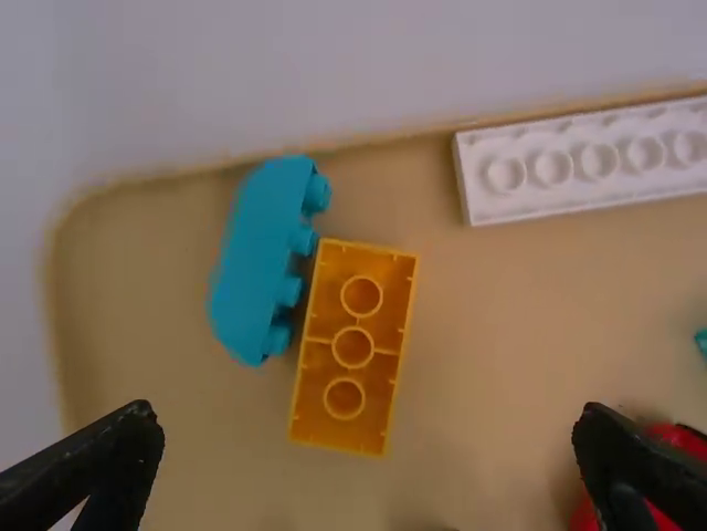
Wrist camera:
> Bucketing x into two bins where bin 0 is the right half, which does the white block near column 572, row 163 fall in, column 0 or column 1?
Column 0.
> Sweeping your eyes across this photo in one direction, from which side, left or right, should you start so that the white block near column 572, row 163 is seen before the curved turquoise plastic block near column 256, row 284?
Right.
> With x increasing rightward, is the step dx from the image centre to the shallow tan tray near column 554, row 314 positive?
Yes.
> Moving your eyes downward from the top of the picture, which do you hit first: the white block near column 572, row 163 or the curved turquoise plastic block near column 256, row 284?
The white block.
